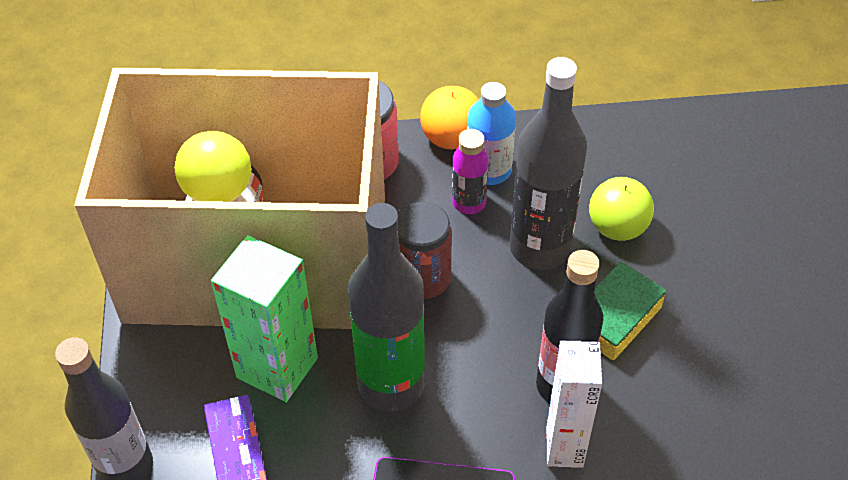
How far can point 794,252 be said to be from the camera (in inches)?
55.62

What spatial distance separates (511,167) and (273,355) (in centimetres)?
43.8

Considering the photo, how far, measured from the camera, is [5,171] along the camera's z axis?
2413 millimetres

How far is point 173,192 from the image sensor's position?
57.60 inches

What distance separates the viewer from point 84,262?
2.268m

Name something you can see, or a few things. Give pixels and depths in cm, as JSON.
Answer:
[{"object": "box", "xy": [266, 317], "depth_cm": 115.7}]

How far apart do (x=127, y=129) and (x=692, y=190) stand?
0.702 meters

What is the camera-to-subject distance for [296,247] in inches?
48.31

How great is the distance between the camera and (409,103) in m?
2.524

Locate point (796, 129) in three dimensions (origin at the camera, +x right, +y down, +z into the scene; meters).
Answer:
(0.496, -0.147, 1.536)

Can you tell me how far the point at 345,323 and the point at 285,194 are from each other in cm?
21.1

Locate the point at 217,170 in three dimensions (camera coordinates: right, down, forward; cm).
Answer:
(-22.3, -7.5, 125.0)

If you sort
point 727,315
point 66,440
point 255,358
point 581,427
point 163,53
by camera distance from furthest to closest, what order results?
point 163,53, point 66,440, point 727,315, point 255,358, point 581,427

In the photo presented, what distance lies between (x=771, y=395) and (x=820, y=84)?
144.4cm

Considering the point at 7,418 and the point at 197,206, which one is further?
the point at 7,418

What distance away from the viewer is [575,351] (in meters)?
1.120

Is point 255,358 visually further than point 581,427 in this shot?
Yes

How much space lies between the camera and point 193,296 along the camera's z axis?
1.307 meters
